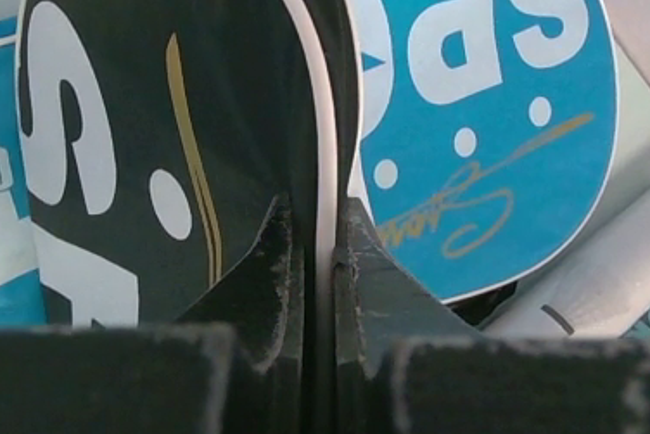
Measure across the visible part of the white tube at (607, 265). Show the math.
True size ≈ 6.2 cm
Opposite edges: (587, 240), (643, 310)
Size in the image = √((643 − 587)² + (310 − 240)²) = 90 px
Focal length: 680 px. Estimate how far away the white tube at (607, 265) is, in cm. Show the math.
Distance = focal length × true size ÷ size in the image = 680 × 6.2 ÷ 90 = 46.8 cm
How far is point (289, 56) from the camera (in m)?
0.137
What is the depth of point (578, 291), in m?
0.472
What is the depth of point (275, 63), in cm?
14.2
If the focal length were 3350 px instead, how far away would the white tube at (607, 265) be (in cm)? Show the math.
Distance = focal length × true size ÷ size in the image = 3350 × 6.2 ÷ 90 = 230.8 cm
